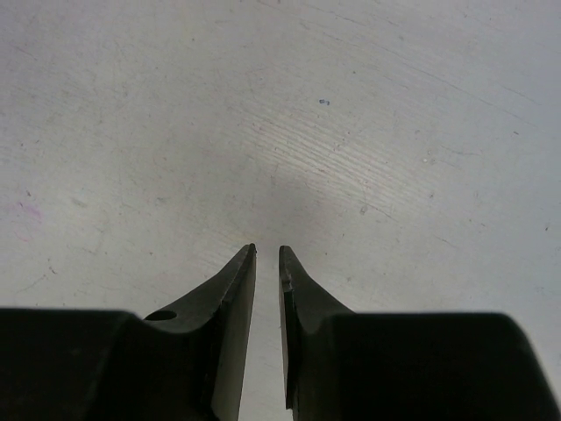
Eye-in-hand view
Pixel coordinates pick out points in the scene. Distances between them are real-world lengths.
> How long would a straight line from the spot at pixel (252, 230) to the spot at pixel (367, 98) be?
4.6 inches.
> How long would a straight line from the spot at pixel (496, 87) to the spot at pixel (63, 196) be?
12.1 inches.
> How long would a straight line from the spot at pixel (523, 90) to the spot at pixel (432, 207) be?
3.8 inches.
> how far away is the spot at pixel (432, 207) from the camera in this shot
9.2 inches.
